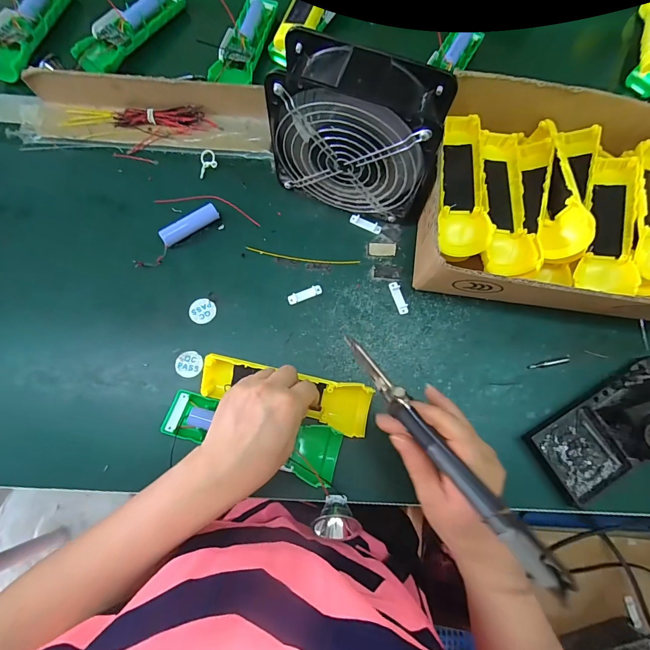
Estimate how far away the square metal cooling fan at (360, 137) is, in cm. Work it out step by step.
Edge pixels: (264, 84), (442, 138)
Real size across the view ≈ 18.3 cm
Size in pixels = sqrt((442 - 264)^2 + (138 - 84)^2) = 186 px
Focal length ≈ 360 px
Distance = focal length * real size / size in pixels = 360 * 18.3 / 186 = 35.4 cm
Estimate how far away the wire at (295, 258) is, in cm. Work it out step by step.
Edge pixels: (246, 249), (359, 264)
Real size across the view ≈ 12.6 cm
Size in pixels = sqrt((359 - 246)^2 + (264 - 249)^2) = 114 px
Distance = focal length * real size / size in pixels = 360 * 12.6 / 114 = 39.8 cm
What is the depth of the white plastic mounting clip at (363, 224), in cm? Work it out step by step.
Edge pixels: (350, 217), (381, 230)
Real size across the view ≈ 3.9 cm
Size in pixels = sqrt((381 - 350)^2 + (230 - 217)^2) = 34 px
Distance = focal length * real size / size in pixels = 360 * 3.9 / 34 = 41.3 cm
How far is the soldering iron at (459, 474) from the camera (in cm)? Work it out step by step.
Edge pixels: (346, 340), (572, 591)
Real size across the view ≈ 23.6 cm
Size in pixels = sqrt((572 - 346)^2 + (591 - 340)^2) = 338 px
Distance = focal length * real size / size in pixels = 360 * 23.6 / 338 = 25.1 cm
